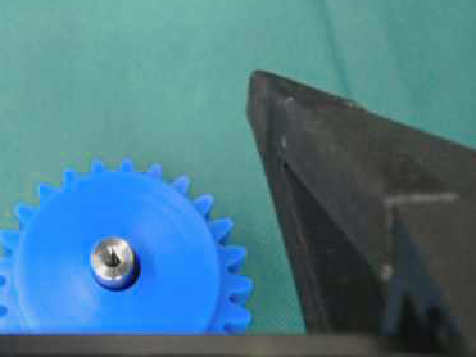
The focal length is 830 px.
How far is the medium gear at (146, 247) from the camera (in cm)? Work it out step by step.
Real size: about 7.1 cm
Edge pixels: (4, 247), (241, 247)
Size in the image = 241 - 4 = 237 px
Distance from the camera = focal length * real size / size in the image = 830 * 7.1 / 237 = 24.9 cm
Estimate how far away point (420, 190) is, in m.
0.091
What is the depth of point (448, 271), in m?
0.078
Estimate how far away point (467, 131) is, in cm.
30.2
